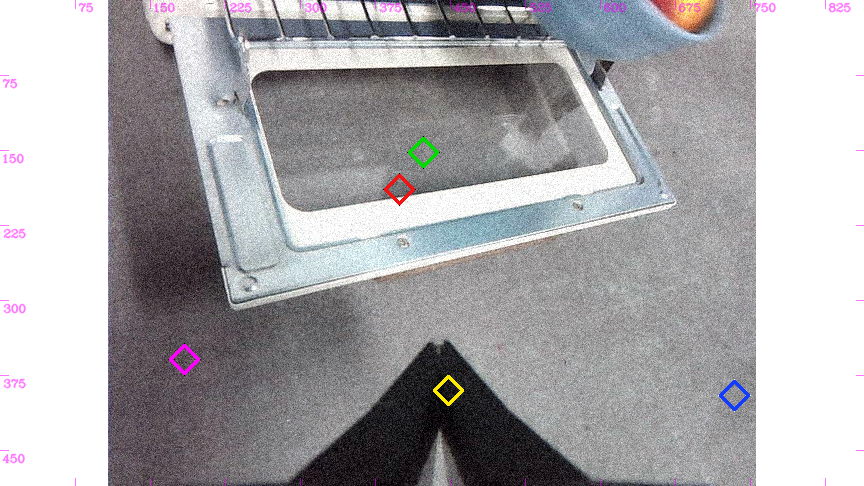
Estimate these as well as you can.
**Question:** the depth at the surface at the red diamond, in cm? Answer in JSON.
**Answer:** {"result_cm": 30.6}

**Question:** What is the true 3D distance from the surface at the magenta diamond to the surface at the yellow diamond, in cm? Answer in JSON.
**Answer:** {"result_cm": 18.4}

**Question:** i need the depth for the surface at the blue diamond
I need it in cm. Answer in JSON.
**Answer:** {"result_cm": 33.4}

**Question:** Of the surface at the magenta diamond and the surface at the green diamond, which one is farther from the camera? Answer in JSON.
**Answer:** {"result": "surface at the green diamond"}

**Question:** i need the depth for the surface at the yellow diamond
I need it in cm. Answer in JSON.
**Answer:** {"result_cm": 9.3}

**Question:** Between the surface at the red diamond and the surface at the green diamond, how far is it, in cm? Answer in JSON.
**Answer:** {"result_cm": 3.8}

